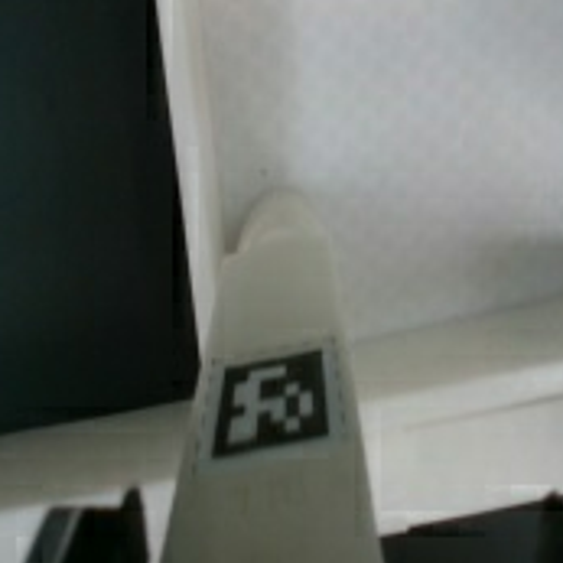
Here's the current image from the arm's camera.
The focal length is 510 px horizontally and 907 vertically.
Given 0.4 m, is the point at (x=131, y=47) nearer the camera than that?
Yes
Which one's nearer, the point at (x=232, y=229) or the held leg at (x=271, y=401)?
The held leg at (x=271, y=401)
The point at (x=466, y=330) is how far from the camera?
0.178 m
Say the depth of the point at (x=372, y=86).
0.168 m
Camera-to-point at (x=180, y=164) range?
0.147 m
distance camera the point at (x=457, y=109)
0.169 m
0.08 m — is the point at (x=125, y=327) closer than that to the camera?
No
